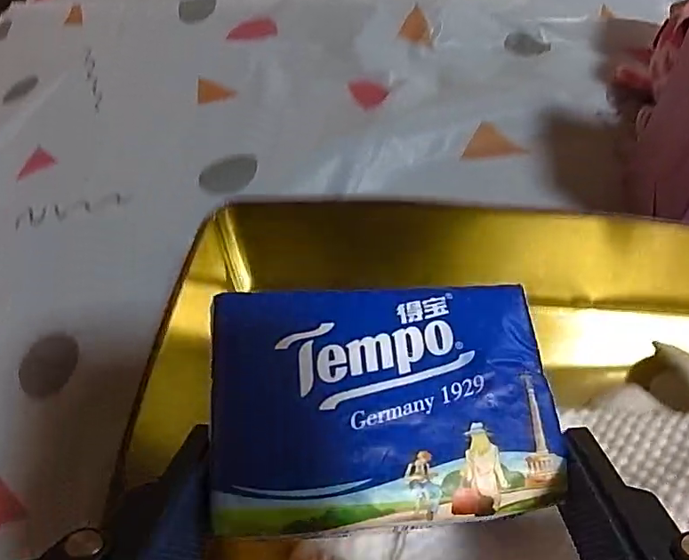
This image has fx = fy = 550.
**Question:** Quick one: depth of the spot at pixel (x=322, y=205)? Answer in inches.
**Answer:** 6.8 inches from the camera.

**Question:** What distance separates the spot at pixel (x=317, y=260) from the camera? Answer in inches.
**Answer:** The depth is 7.6 inches.

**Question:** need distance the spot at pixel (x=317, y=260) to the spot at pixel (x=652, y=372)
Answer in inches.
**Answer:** Around 5.1 inches.

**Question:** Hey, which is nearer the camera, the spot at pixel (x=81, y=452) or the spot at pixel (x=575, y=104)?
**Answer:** The spot at pixel (x=81, y=452) sits closer.

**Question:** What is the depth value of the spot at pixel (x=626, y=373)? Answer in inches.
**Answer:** It's about 7.3 inches away.

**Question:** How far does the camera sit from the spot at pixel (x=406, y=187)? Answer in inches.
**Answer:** Its depth is about 9.6 inches.

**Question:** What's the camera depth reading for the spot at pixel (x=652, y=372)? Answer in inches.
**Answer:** Around 6.9 inches.

